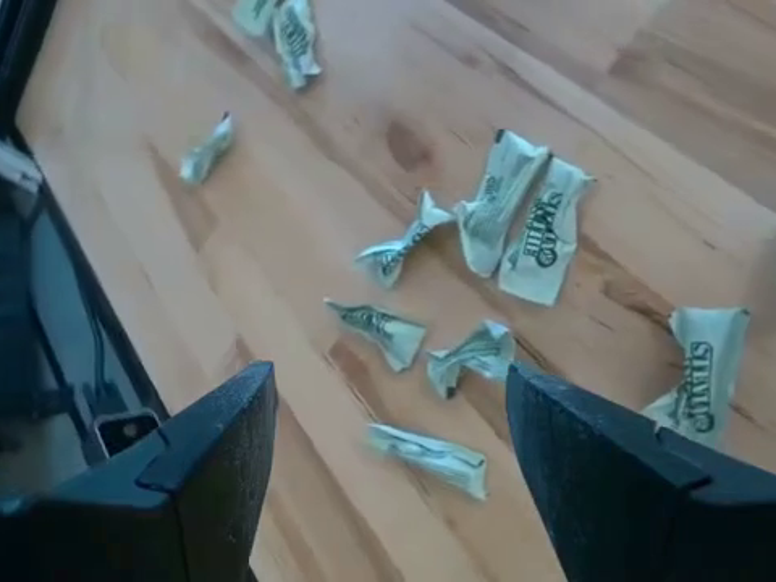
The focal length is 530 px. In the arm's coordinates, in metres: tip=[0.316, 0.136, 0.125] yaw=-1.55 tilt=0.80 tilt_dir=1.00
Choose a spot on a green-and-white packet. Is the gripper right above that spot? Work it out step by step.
Green-and-white packet: at (535, 264)
Spot straight below the gripper: (594, 352)
Gap right in the picture ≈ -0.020 m
Gap up in the picture ≈ 0.036 m
Picture right, in the arm's axes = (cos(yaw), sin(yaw)) = (cos(-1.55), sin(-1.55)) = (0.021, -1.000)
Picture up, in the arm's axes = (-sin(yaw), cos(yaw)) = (1.000, 0.021)
Move = gap right * picture right + gap up * picture up = -0.020 * (0.021, -1.000) + 0.036 * (1.000, 0.021) = (0.036, 0.021) m
New position = tip + move = (0.316, 0.136) + (0.036, 0.021) = (0.352, 0.157) m
Length of the move = sqrt(0.036^2 + 0.021^2) = 0.042 m
Lined up (within 0.02 m)? 0.042 >= 0.02, so no
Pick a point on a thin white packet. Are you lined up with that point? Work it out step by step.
Thin white packet: at (442, 458)
Spot straight below the gripper: (594, 352)
Gap right in the picture ≈ -0.066 m
Gap up in the picture ≈ -0.052 m
Picture right, in the arm's axes = (cos(yaw), sin(yaw)) = (cos(-1.55), sin(-1.55)) = (0.021, -1.000)
Picture up, in the arm's axes = (-sin(yaw), cos(yaw)) = (1.000, 0.021)
Move = gap right * picture right + gap up * picture up = -0.066 * (0.021, -1.000) + (-0.052) * (1.000, 0.021) = (-0.053, 0.065) m
New position = tip + move = (0.316, 0.136) + (-0.053, 0.065) = (0.263, 0.201) m
Length of the move = sqrt((-0.053)^2 + 0.065^2) = 0.084 m
Lined up (within 0.02 m)? 0.084 >= 0.02, so no
